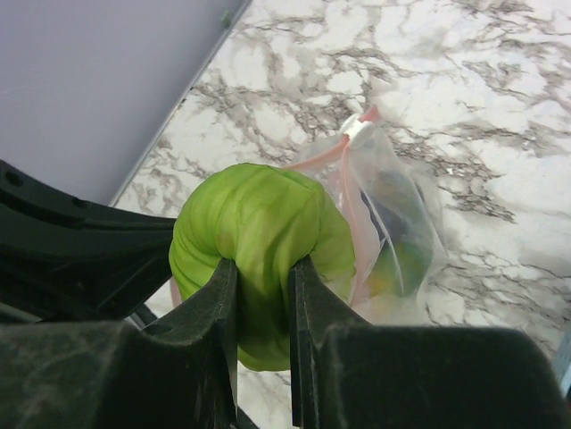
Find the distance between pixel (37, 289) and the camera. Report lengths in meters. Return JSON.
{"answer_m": 0.161}

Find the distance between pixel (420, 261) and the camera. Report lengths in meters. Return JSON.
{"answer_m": 0.388}

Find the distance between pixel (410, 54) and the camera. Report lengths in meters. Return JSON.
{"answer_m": 0.488}

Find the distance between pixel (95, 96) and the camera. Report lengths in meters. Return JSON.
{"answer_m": 0.572}

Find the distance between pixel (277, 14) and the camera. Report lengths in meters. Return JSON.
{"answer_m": 0.605}

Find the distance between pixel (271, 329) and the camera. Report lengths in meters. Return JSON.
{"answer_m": 0.123}

